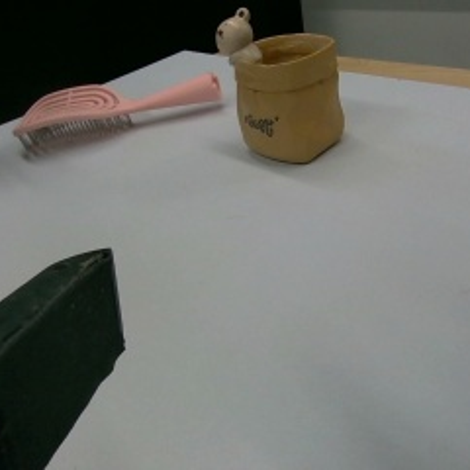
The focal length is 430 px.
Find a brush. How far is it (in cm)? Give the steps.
Pixel: (85, 112)
Edge pixels: (15, 129), (216, 79)
Apparent size = √((216 - 15)² + (129 - 79)²) = 207 px
Physical size ≈ 21.1 cm
Distance = focal length · physical size / apparent size = 430 · 21.1 / 207 = 43.8 cm
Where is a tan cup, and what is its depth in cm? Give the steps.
Pixel: (292, 122)
Edge pixels: (238, 105), (338, 93)
Apparent size = √((338 - 238)² + (105 - 93)²) = 101 px
Physical size ≈ 7.5 cm
Distance = focal length · physical size / apparent size = 430 · 7.5 / 101 = 31.9 cm
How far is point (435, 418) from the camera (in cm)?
15.7
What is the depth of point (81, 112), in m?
0.43
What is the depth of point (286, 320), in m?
0.21
